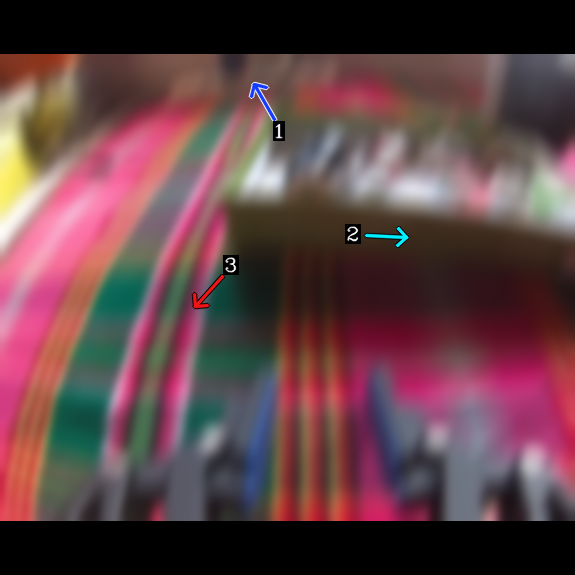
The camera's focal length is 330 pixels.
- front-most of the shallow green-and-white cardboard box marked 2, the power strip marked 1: The shallow green-and-white cardboard box
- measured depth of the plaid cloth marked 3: 16 cm
